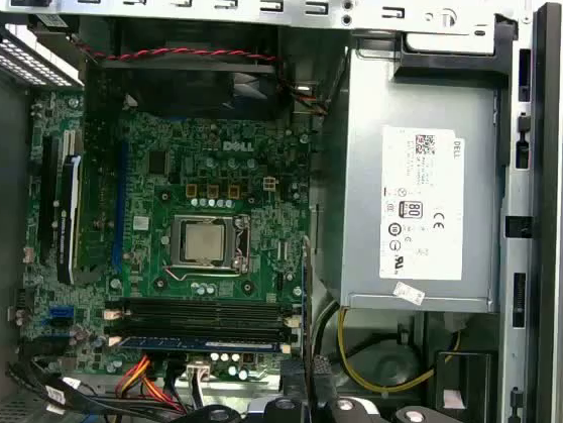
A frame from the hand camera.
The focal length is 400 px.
processor socket pixel: <208, 240>
depth at point <251, 92>: 25.3 centimetres
pixel of the grey power supply: <420, 206>
green motherboard (x, y): <262, 155>
real distance point <224, 208> to the blue strip at <202, 344>: 11.4 centimetres
